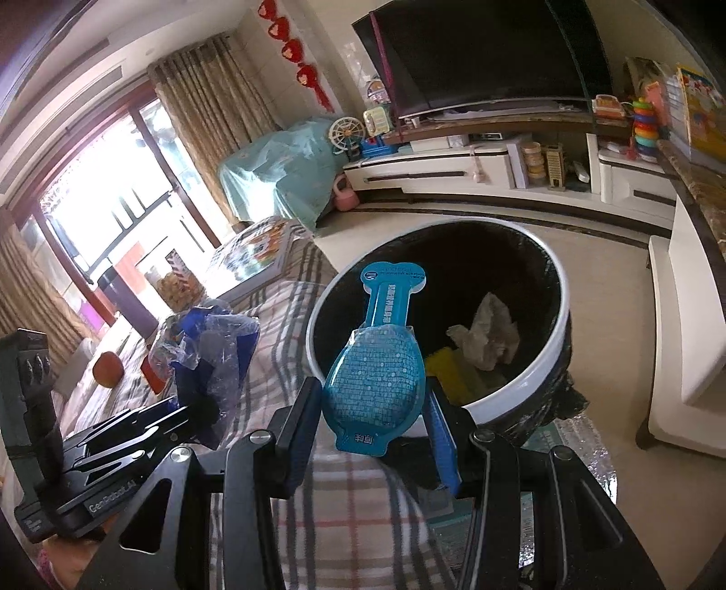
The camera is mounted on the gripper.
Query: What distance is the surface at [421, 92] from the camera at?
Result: Approx. 112.2cm.
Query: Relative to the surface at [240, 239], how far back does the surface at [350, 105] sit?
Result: Approx. 99.2cm.
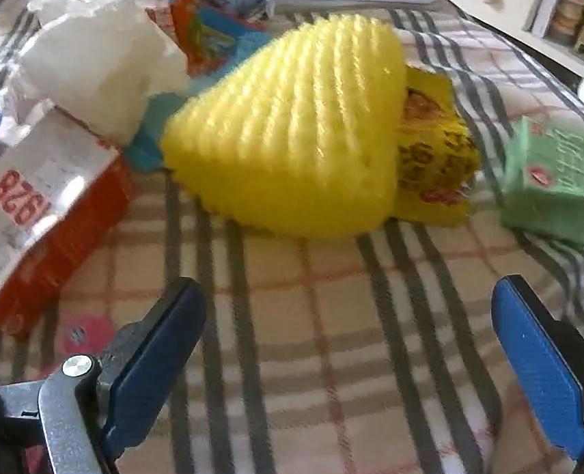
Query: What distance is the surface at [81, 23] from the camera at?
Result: Approx. 12.9cm.
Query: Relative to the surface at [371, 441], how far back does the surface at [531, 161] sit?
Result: Approx. 3.7cm.
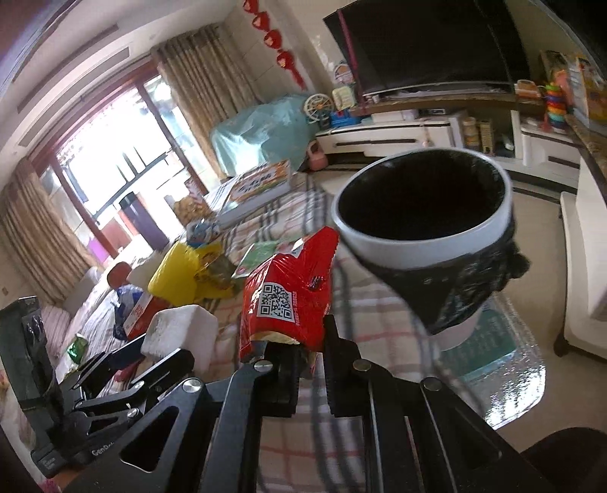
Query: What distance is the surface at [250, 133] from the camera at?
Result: Approx. 180.1cm.
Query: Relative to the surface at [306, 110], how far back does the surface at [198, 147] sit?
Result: Approx. 53.0cm.
